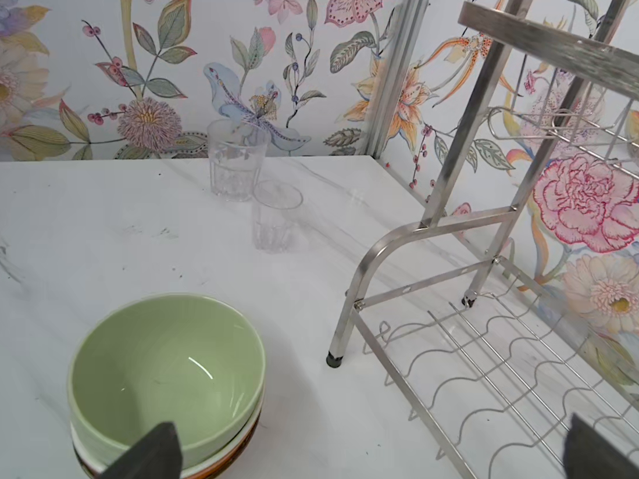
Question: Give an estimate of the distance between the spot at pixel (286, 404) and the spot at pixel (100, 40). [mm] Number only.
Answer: 526

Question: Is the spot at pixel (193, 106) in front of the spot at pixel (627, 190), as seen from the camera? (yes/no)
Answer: No.

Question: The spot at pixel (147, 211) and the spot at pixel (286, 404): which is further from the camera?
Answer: spot at pixel (147, 211)

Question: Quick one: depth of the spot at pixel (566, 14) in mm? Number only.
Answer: 509

